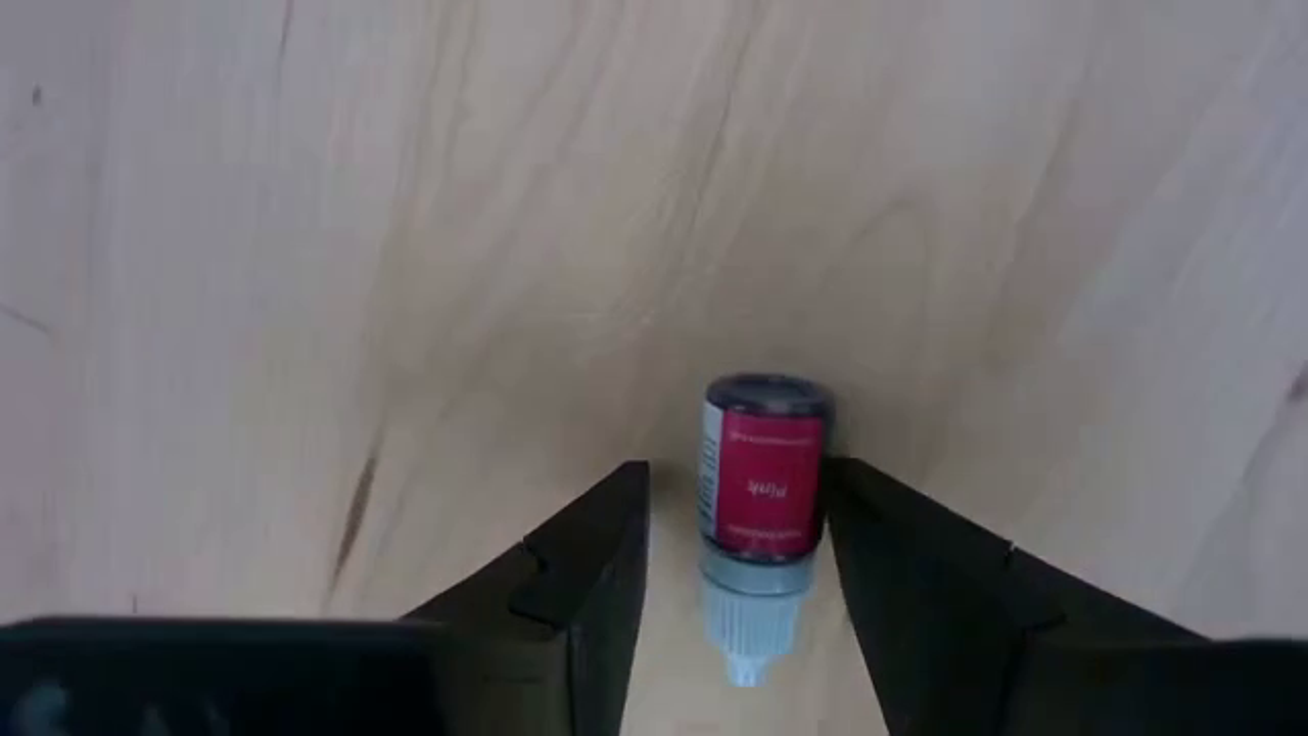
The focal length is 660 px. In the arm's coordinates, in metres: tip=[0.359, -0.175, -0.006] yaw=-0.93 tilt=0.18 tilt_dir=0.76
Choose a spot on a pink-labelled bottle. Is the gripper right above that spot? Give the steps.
Pink-labelled bottle: pixel (763, 508)
Going straight down, the gripper lands at: (720, 489)
Offset right in the image ≈ 0.005 m
Offset up in the image ≈ 0.001 m
Image right, in the arm's axes = (cos(yaw), sin(yaw)) = (cos(-0.93), sin(-0.93)) = (0.598, -0.802)
Image up, in the arm's axes = (-sin(yaw), cos(yaw)) = (0.802, 0.598)
Move = offset right × image right + offset up × image up = 0.005 × (0.598, -0.802) + 0.001 × (0.802, 0.598) = (0.004, -0.003) m
Goal = tip + move = (0.359, -0.175) + (0.004, -0.003) = (0.363, -0.178) m
Distance to move = √(0.004² + (-0.003)²) = 0.005 m
Lined up (within 0.02 m)? 0.005 < 0.02, so yes
